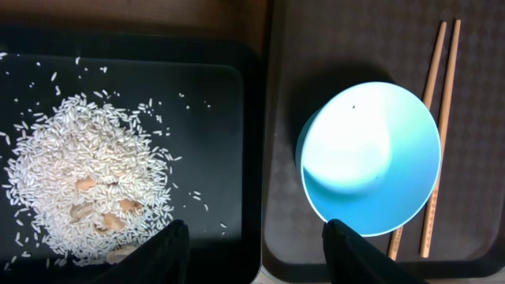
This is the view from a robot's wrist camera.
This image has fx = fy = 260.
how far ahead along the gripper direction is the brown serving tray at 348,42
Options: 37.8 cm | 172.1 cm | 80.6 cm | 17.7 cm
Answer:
17.7 cm
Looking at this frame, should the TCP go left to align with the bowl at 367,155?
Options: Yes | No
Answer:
No
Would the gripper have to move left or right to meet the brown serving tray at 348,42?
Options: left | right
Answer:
right
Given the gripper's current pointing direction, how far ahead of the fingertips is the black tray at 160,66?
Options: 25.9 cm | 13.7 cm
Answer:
13.7 cm
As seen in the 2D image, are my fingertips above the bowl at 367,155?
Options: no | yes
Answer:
no
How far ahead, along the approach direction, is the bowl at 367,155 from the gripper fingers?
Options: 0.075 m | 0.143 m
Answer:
0.143 m
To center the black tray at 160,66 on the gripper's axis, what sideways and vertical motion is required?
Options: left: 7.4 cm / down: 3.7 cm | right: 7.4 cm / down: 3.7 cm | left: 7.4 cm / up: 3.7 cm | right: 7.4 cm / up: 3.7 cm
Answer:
left: 7.4 cm / up: 3.7 cm
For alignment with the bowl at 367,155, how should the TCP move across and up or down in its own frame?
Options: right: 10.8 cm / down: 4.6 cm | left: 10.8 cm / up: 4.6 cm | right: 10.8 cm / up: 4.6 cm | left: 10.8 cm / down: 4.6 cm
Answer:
right: 10.8 cm / down: 4.6 cm
